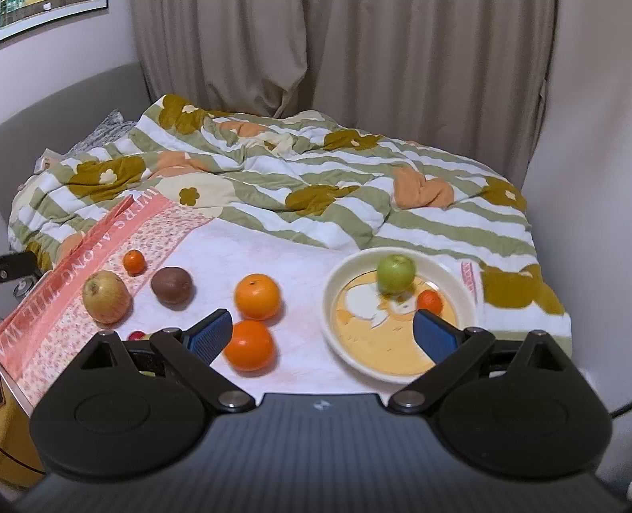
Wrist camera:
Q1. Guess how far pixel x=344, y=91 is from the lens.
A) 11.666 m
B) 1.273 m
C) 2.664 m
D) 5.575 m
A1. B

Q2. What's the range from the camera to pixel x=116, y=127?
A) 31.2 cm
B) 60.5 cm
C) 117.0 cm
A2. C

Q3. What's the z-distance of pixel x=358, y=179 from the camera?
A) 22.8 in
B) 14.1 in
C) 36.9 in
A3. C

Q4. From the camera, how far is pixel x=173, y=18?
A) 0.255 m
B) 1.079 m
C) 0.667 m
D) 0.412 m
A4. B

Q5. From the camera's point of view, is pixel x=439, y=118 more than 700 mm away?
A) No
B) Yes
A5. B

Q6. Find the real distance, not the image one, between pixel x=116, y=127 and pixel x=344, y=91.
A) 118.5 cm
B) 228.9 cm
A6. A

